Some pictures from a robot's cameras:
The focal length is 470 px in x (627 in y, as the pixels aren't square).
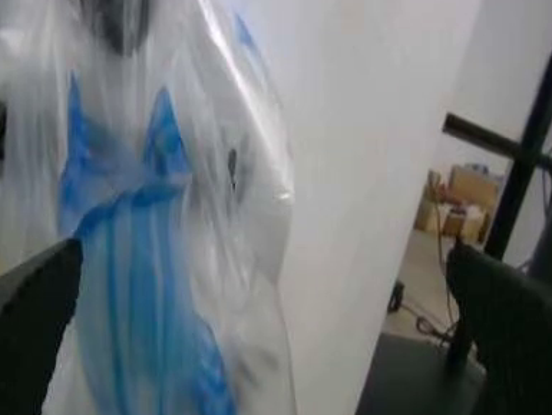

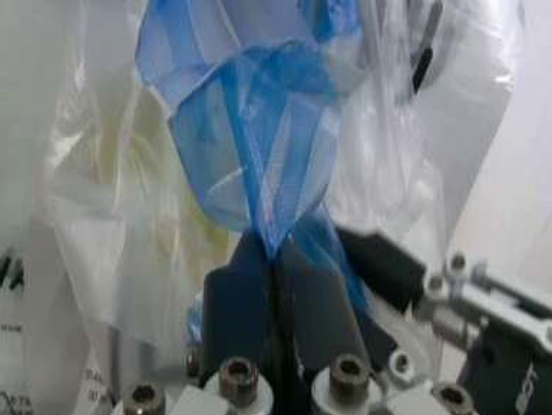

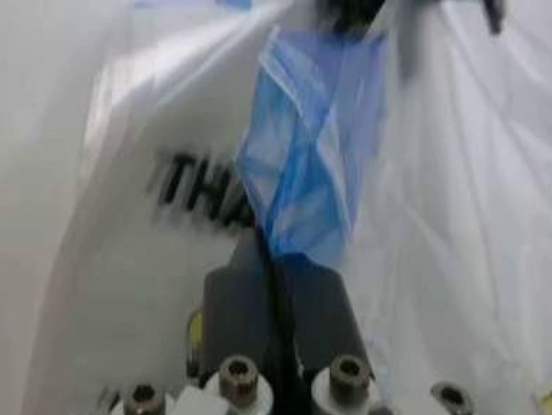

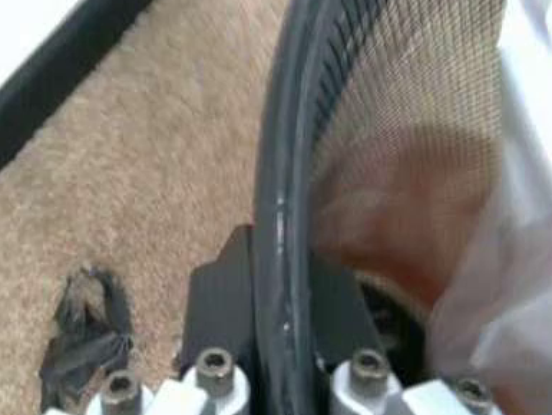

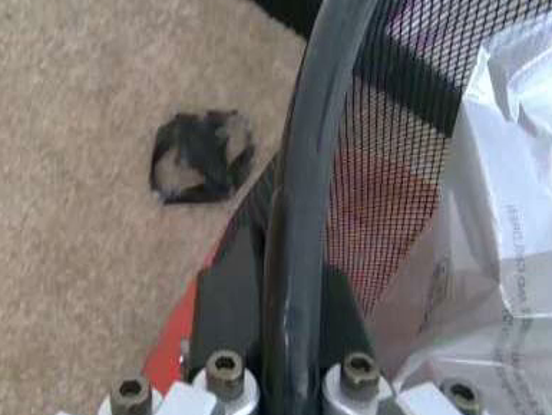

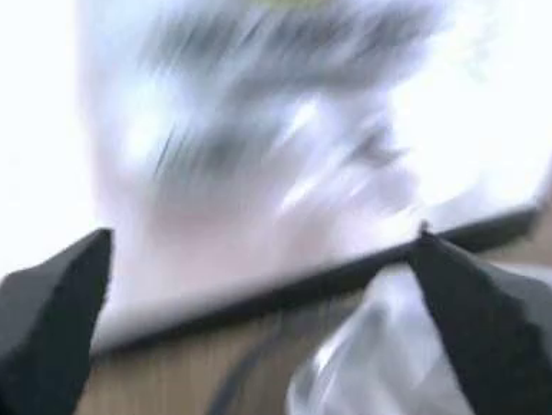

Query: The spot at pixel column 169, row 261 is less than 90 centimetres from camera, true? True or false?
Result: True
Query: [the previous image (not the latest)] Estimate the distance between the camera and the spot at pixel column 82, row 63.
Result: About 35.4 centimetres
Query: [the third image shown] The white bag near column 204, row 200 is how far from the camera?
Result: About 31.9 centimetres
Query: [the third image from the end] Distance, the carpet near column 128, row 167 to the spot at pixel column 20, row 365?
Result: About 14.2 centimetres
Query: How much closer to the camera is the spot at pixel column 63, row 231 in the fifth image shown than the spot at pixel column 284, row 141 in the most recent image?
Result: 7.3 centimetres
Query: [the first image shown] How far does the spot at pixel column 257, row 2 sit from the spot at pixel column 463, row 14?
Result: About 34.1 centimetres
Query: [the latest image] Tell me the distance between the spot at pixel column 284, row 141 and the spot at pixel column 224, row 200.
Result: About 6.2 centimetres
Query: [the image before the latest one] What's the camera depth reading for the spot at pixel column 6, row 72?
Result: About 32.3 centimetres
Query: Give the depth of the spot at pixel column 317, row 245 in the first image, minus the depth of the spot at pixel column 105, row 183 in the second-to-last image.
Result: 20.4 centimetres
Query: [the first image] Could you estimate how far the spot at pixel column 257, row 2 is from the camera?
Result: About 40.7 centimetres
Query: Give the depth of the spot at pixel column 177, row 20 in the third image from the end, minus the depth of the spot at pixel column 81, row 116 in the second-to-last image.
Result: 7.2 centimetres
